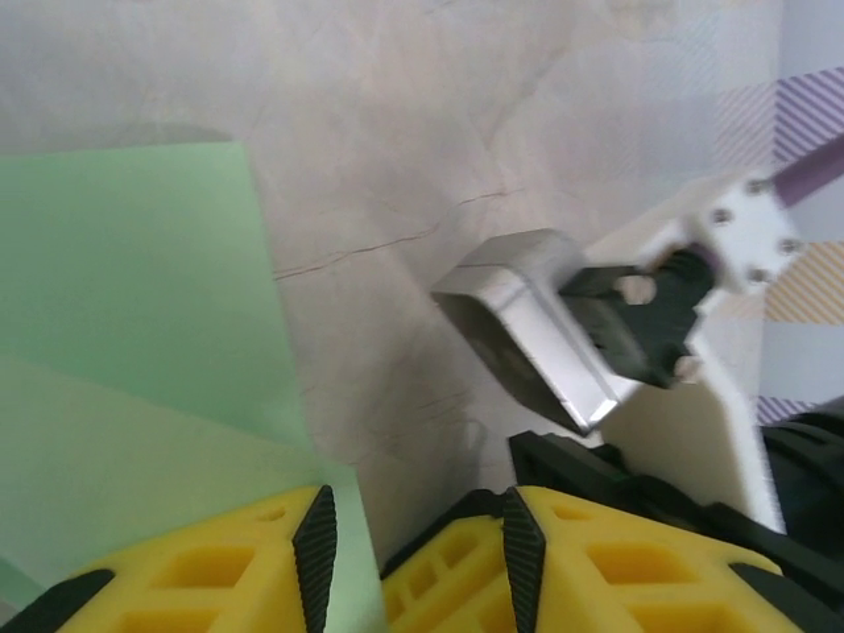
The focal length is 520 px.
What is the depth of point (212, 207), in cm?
10.0
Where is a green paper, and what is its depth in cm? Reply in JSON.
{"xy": [139, 290], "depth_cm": 9.2}
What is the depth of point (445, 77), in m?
0.147
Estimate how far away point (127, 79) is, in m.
0.088
